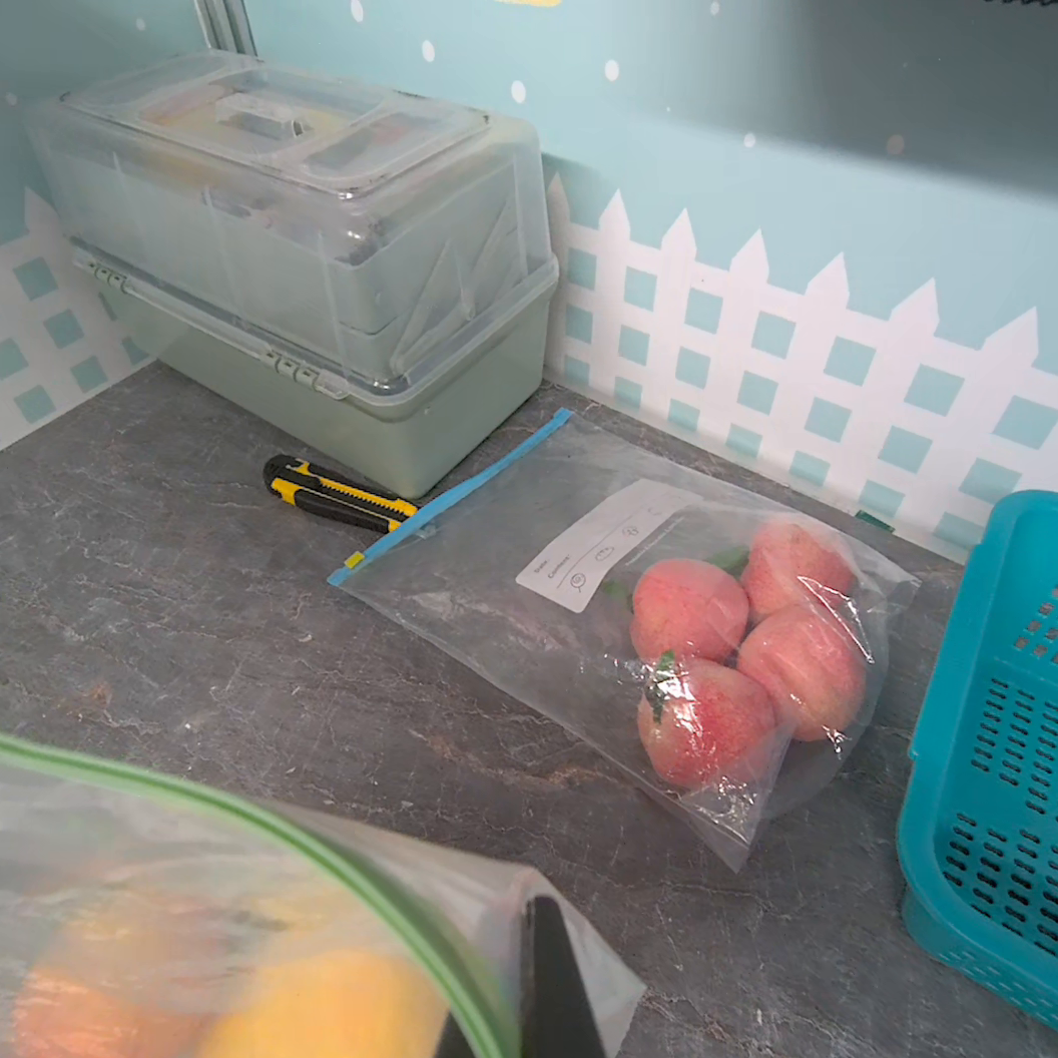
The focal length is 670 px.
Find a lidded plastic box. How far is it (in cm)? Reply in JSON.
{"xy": [299, 259], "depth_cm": 44.0}
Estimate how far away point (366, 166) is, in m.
0.43
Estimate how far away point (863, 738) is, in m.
0.42
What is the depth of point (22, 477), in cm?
59.6
